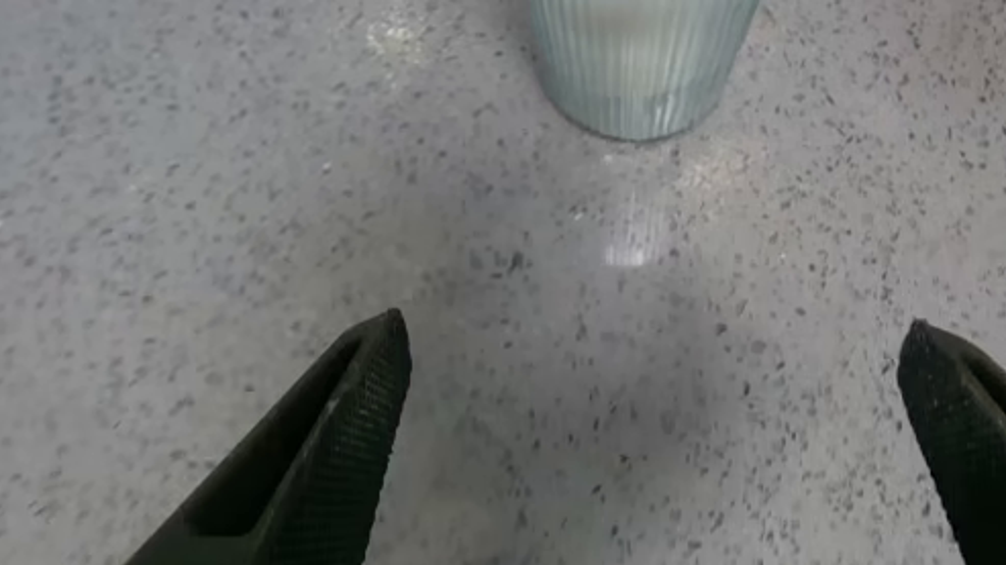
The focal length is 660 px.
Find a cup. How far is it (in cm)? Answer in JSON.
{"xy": [639, 60], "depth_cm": 19.2}
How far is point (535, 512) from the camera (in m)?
0.21
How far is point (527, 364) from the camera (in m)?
0.23
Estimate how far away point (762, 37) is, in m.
0.25
